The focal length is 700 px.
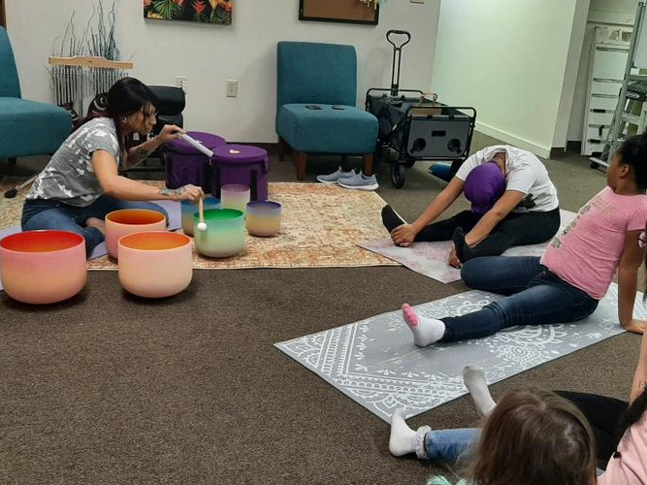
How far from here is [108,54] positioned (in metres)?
4.45

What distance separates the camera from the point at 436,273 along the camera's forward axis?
2709 mm

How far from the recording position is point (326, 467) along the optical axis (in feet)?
5.01

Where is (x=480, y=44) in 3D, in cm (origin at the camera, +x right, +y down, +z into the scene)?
(149, -188, 656)

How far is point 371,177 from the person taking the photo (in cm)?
415

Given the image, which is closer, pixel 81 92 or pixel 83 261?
pixel 83 261

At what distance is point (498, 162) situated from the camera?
9.17 ft

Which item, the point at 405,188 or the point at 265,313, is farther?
the point at 405,188

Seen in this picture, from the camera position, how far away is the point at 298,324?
2221 mm

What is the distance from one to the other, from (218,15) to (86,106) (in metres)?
1.03

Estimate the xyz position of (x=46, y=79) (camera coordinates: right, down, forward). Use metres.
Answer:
(-1.73, -1.02, 4.42)

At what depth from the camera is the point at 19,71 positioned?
4.38 meters

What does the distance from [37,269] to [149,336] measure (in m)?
0.39

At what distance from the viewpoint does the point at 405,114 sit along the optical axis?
4.15m

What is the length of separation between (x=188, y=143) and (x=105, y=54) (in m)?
1.69

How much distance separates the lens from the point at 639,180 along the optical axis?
202 cm

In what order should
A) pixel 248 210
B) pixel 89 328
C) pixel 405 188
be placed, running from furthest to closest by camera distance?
pixel 405 188 → pixel 248 210 → pixel 89 328

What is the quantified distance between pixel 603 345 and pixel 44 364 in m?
1.66

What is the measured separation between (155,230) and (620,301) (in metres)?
1.59

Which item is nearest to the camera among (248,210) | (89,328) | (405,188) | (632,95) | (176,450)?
(176,450)

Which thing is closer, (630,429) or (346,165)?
(630,429)

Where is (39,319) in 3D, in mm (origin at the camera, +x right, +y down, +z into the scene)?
(-859, 234, 2140)

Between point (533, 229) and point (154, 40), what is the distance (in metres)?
2.83
